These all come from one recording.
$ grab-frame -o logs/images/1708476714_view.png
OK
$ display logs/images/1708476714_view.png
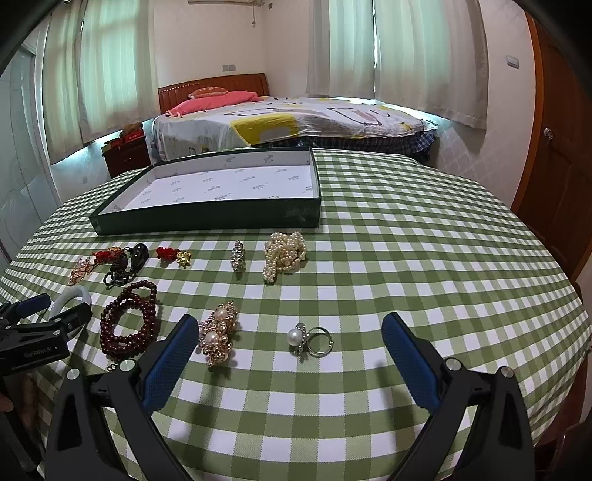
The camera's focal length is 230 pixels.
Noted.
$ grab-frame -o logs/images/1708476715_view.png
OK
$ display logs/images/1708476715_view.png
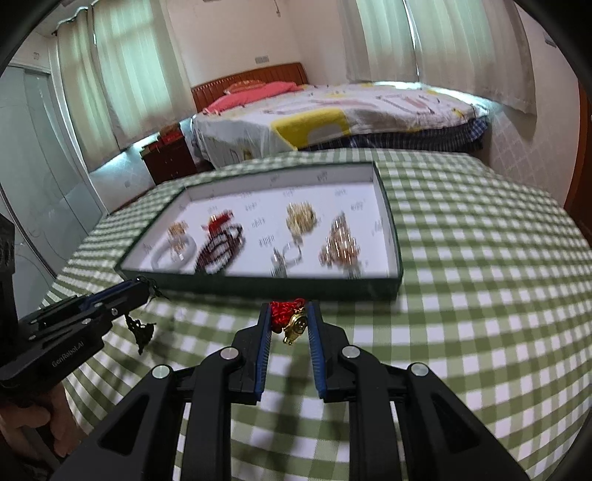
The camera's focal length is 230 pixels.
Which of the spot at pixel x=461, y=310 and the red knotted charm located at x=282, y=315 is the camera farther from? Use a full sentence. Looking at the spot at pixel x=461, y=310 and the red knotted charm located at x=282, y=315, the one further back is the spot at pixel x=461, y=310.
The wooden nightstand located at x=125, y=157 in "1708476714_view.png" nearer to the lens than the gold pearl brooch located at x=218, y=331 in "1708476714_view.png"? no
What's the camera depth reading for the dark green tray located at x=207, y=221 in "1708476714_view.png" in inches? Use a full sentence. The range from the camera to the dark green tray located at x=207, y=221 in "1708476714_view.png" is 9.4 in.
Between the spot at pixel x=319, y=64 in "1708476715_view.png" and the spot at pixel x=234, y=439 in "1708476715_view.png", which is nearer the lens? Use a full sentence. In the comparison between the spot at pixel x=234, y=439 in "1708476715_view.png" and the spot at pixel x=319, y=64 in "1708476715_view.png", the closer to the camera is the spot at pixel x=234, y=439 in "1708476715_view.png".
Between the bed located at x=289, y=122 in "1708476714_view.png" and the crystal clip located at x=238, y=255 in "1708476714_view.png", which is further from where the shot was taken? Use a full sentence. Of the crystal clip located at x=238, y=255 in "1708476714_view.png" and the bed located at x=289, y=122 in "1708476714_view.png", the camera is farther from the bed.
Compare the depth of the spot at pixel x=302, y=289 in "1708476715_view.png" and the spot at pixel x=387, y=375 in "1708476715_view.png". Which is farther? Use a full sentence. In terms of distance to the camera, between the spot at pixel x=302, y=289 in "1708476715_view.png" and the spot at pixel x=387, y=375 in "1708476715_view.png" the larger belongs to the spot at pixel x=302, y=289 in "1708476715_view.png".
